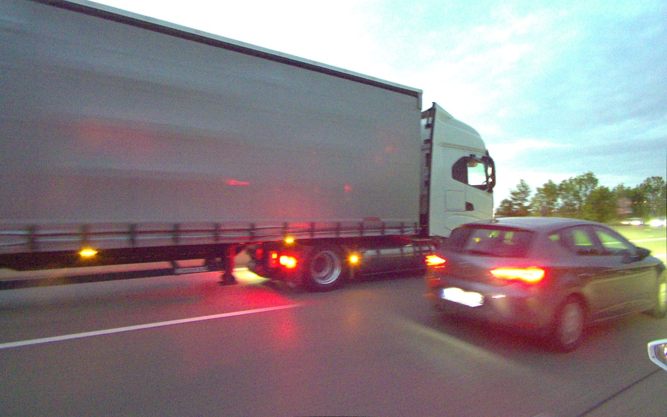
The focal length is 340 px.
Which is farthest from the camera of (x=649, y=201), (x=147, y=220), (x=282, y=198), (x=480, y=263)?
(x=649, y=201)

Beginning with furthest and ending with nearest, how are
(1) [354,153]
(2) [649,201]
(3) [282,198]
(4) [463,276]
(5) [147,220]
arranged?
(2) [649,201] → (1) [354,153] → (3) [282,198] → (5) [147,220] → (4) [463,276]

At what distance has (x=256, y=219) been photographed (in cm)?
552

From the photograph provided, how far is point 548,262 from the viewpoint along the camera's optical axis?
3680 millimetres

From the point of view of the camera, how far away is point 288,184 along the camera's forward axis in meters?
5.81

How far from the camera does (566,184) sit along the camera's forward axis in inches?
2445

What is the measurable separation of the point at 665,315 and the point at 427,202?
4.20m

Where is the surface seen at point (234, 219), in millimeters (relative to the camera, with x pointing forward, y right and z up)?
(5351, -1590, -131)

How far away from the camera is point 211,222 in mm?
5174

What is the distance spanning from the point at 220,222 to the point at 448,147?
17.9 feet

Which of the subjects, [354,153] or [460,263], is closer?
[460,263]

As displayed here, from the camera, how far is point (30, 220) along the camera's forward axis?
411 cm

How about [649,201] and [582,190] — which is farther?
[649,201]

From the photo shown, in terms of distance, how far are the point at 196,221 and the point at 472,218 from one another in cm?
381

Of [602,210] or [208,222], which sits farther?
[602,210]

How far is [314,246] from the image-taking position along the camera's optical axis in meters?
6.26

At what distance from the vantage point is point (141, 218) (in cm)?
472

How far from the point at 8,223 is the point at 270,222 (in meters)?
3.22

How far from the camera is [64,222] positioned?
427 cm

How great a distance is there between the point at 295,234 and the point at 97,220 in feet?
9.21

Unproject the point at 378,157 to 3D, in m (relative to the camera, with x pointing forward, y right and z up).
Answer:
(6.86, 0.85, 1.03)

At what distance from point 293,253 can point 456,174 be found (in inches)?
162

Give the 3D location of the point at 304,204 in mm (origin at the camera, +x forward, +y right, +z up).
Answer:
(5940, -557, 106)
